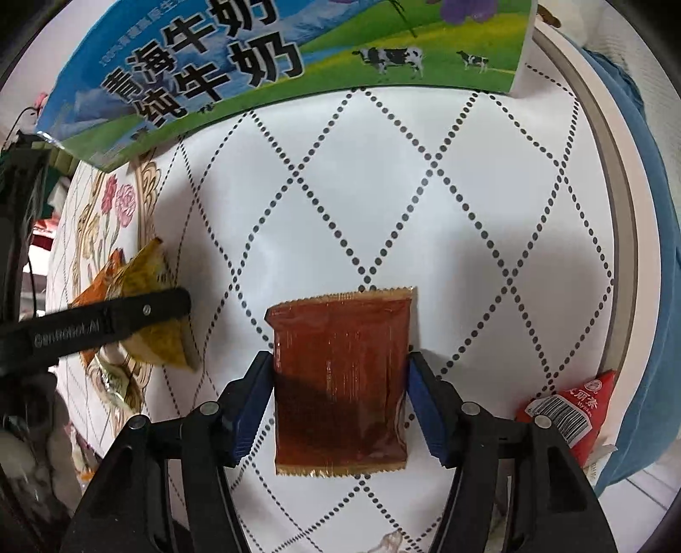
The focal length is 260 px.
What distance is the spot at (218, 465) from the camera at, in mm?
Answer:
54 mm
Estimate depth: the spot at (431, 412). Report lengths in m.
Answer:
0.076 m
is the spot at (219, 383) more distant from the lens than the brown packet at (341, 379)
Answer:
yes
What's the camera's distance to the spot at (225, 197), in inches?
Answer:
4.9 in
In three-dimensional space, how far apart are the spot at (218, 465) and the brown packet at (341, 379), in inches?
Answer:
2.3 in
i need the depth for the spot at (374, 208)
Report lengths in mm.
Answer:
106 mm
